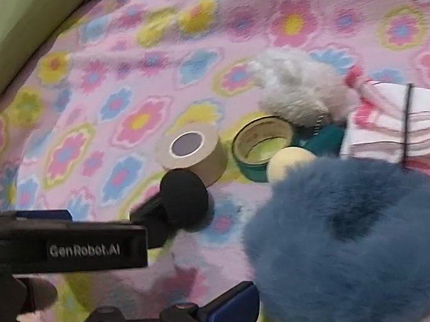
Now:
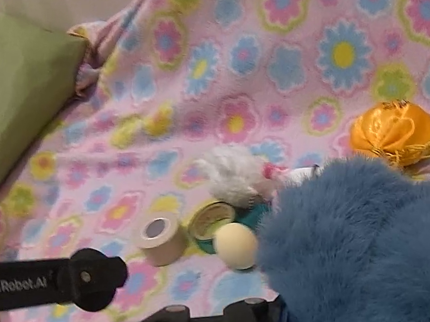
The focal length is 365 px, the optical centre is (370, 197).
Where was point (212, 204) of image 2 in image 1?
[262, 119]
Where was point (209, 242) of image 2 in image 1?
[258, 168]
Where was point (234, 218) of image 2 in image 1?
[291, 140]
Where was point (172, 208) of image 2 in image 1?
[209, 119]
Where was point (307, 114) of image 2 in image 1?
[383, 23]
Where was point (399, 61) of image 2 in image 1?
out of view
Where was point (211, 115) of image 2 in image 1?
[263, 12]
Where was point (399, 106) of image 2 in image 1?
out of view
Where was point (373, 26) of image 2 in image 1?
out of view
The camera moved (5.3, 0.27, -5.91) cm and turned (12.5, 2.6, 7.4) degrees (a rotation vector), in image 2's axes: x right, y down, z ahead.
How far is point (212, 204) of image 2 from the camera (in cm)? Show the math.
Match in image 1: (262, 119)
Lens distortion: too large to triangulate
Depth ~ 31.5 cm
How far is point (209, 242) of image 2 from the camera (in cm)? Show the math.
Match in image 1: (258, 168)
Lens distortion: too large to triangulate
Depth ~ 28.3 cm
